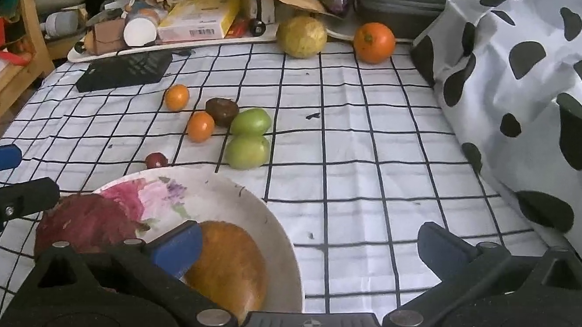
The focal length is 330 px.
Which of the two gets the smaller horizontal pixel coordinate, the brown mango near (x=232, y=271) or the dark red dragon fruit near (x=83, y=223)?
the dark red dragon fruit
A vertical line starts at the photo's centre and slides sideways. To reach a side edge without ever crossing the cow-print cloth near (x=557, y=85), which way should it slide, right or left?
left
Sorting detections by x ascending, would the dark red dragon fruit near (x=83, y=223) come before or after an object sitting exactly at the image centre?
before
If you set aside whichever of the brown mango near (x=232, y=271) and the yellow-green fruit near (x=301, y=37) is farther from the camera, is the brown mango near (x=232, y=271) what remains?
yes
